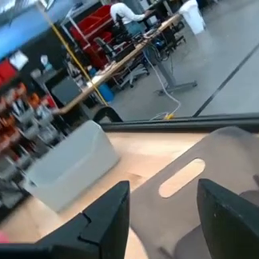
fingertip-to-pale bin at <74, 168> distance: 42.3 cm
